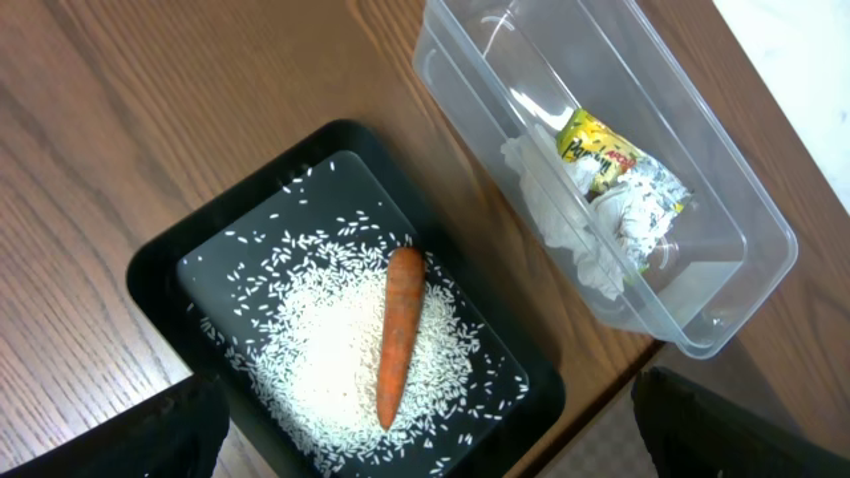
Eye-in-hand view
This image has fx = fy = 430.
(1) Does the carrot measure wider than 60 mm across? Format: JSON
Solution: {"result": false}
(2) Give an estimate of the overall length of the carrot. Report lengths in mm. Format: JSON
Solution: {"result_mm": 126}
